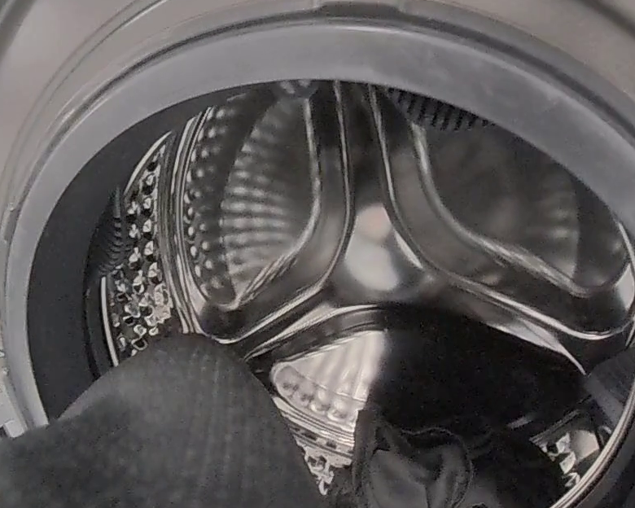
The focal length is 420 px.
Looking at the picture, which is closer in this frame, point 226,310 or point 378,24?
point 378,24

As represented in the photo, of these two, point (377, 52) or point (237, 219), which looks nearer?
point (377, 52)

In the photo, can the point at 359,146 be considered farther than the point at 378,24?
Yes

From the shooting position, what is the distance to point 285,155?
0.425 metres

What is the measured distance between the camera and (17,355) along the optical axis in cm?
18.1

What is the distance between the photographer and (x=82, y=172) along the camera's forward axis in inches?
5.44

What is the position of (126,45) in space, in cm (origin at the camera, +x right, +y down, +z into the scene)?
(-5.8, -6.9, 12.0)

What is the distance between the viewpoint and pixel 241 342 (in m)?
0.498

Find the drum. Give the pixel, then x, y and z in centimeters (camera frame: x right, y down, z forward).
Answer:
(370, 213), at (4.8, -3.6, 39.6)

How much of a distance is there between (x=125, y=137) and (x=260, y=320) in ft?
1.198

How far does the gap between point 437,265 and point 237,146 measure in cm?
23.4

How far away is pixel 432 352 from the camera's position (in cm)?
43.7

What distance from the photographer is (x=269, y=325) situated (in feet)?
1.550

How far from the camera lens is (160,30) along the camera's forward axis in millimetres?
115

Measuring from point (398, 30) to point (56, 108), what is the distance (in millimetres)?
123

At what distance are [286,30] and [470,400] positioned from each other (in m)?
0.437

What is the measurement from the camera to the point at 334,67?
102 millimetres

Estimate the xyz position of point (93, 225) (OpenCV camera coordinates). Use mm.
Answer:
(-111, -15, 192)
